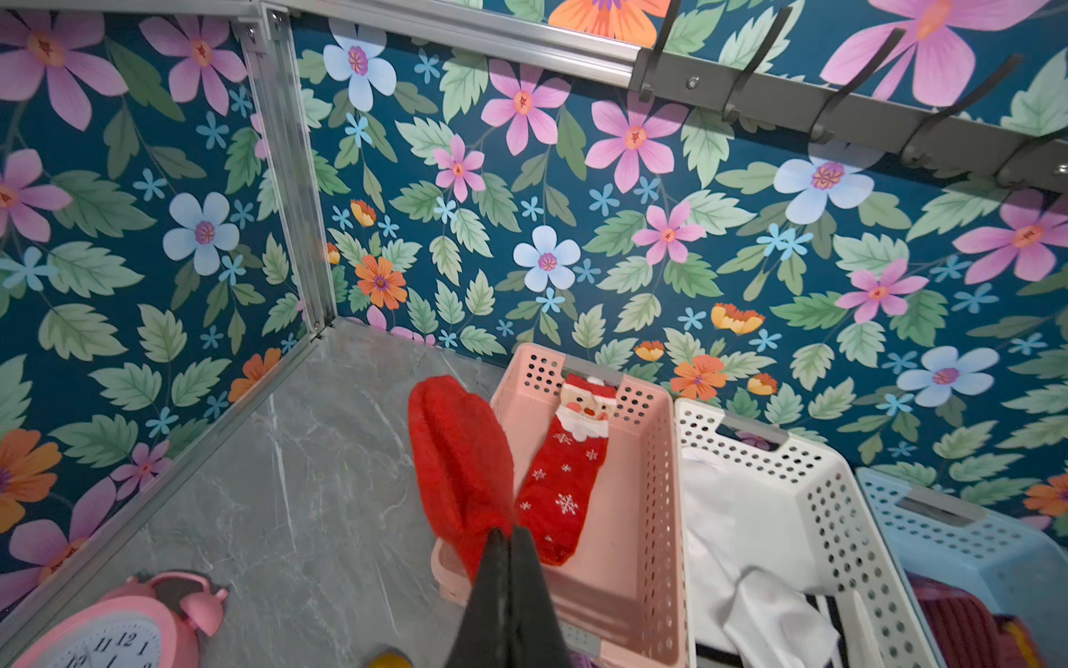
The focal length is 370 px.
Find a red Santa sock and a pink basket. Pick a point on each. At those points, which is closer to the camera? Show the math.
Red Santa sock: pixel (561, 474), depth ≈ 45.3 cm
Pink basket: pixel (617, 590), depth ≈ 38.2 cm
Compare the depths: 38.2 < 45.3
Closer: pink basket
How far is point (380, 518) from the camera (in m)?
0.398
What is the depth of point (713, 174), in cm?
39.8
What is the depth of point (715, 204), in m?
0.414
